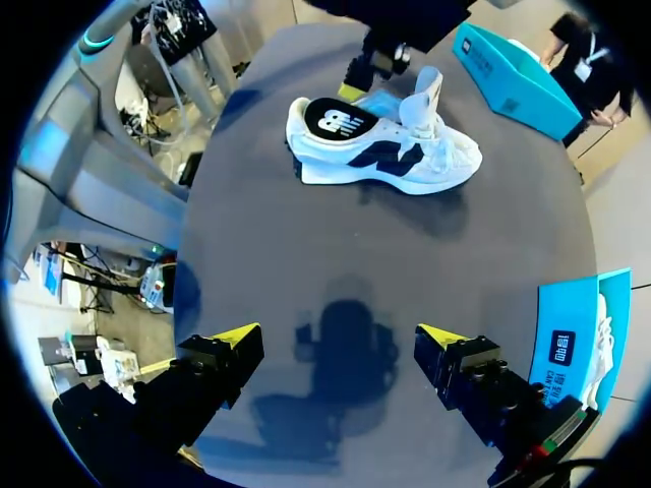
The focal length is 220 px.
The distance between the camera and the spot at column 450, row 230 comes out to 284 mm.
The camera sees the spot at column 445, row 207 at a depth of 292 mm.
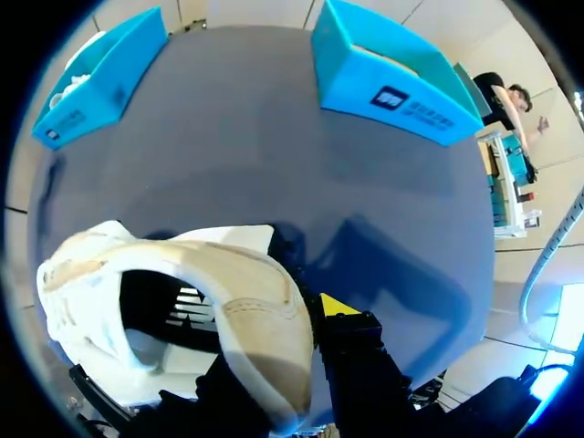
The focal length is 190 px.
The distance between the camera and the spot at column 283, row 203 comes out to 265 mm.
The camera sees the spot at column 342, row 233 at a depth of 283 mm.
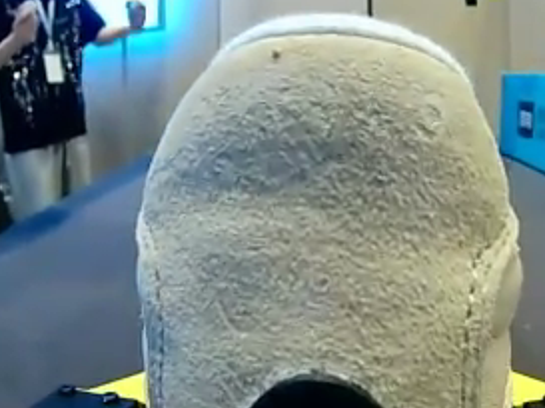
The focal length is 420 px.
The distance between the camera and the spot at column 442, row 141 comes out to 52 mm.
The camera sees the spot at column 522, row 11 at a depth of 1564 mm.
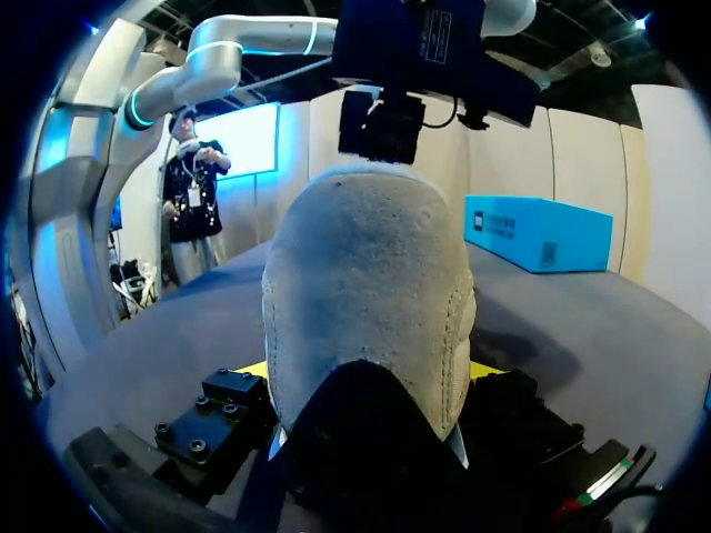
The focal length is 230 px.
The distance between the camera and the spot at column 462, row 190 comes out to 1754 mm.
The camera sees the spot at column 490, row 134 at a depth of 1554 mm.
